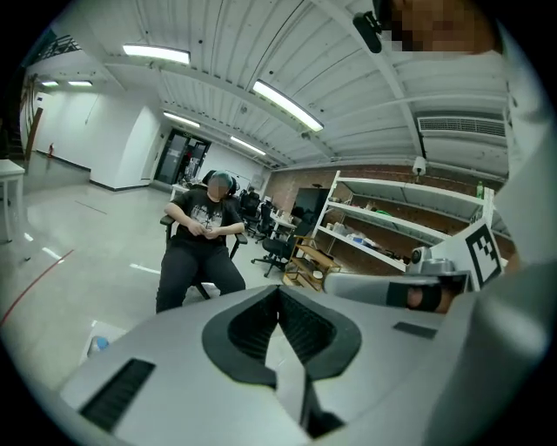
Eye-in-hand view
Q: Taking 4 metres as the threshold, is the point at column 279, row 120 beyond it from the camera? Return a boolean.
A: false
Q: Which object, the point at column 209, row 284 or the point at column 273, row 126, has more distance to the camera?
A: point at column 273, row 126
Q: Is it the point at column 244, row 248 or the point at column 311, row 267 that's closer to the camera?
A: point at column 311, row 267
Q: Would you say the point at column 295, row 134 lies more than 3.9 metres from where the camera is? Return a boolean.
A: false
